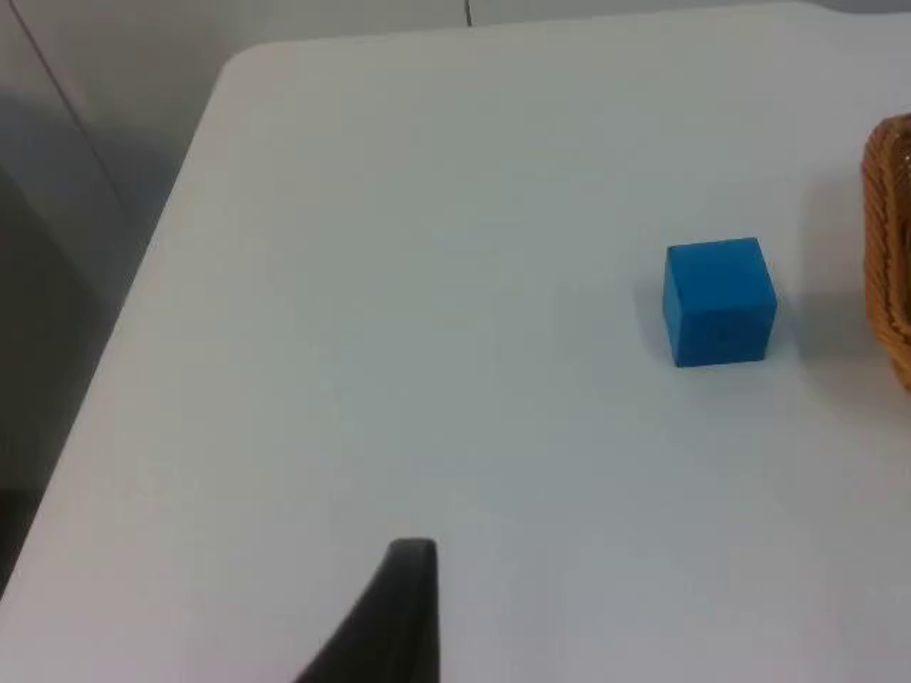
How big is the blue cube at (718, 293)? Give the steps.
Physical size ≈ 6.7 cm
Opposite edges: (714, 243), (725, 363)
Apparent size = √((725 - 714)² + (363 - 243)²) = 121 px
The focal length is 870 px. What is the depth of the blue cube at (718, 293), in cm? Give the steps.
Depth = focal length · physical size / apparent size = 870 · 6.7 / 121 = 48.2 cm
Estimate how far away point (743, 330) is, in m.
0.469
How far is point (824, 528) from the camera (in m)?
0.422
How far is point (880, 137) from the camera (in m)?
0.499
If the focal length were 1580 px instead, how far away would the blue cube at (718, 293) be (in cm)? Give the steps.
Depth = focal length · physical size / apparent size = 1580 · 6.7 / 121 = 87.5 cm
